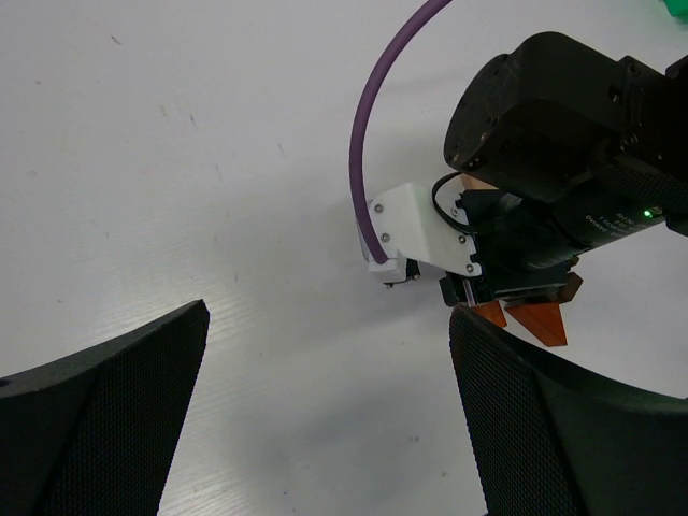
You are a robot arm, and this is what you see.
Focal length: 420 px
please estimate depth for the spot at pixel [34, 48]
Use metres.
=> 0.385 meters
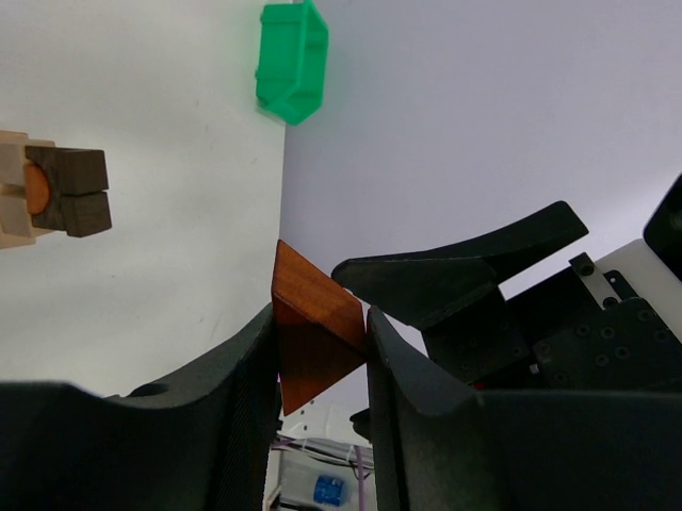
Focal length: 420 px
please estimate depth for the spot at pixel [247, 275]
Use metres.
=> 0.751 meters
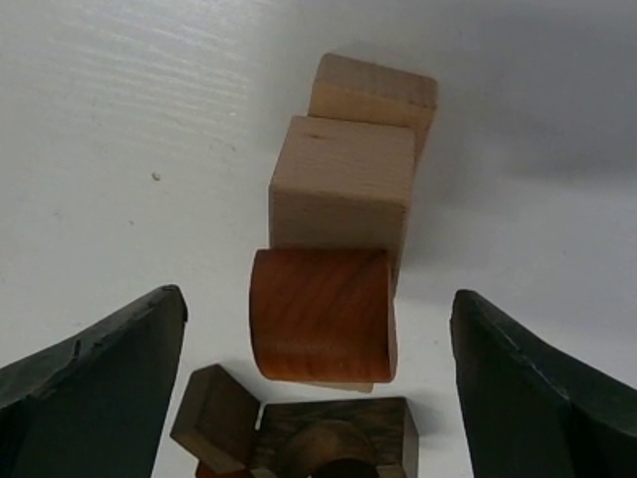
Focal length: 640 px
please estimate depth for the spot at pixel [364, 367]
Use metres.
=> 0.139 meters
